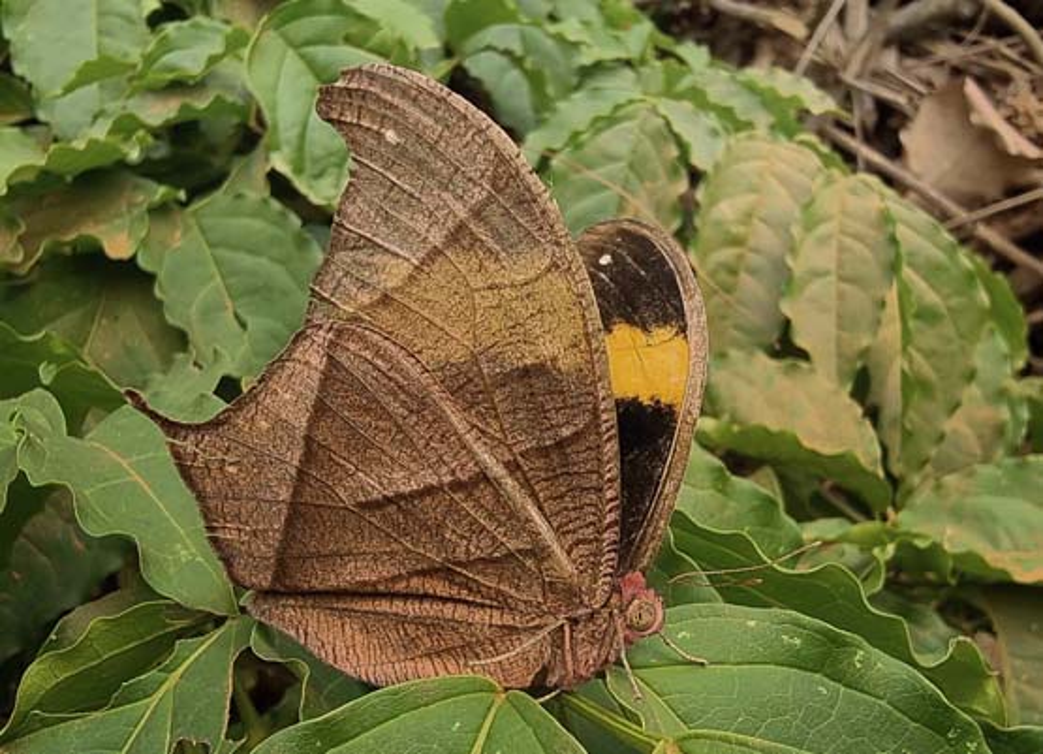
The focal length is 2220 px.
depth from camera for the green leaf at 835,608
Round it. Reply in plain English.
17 cm.

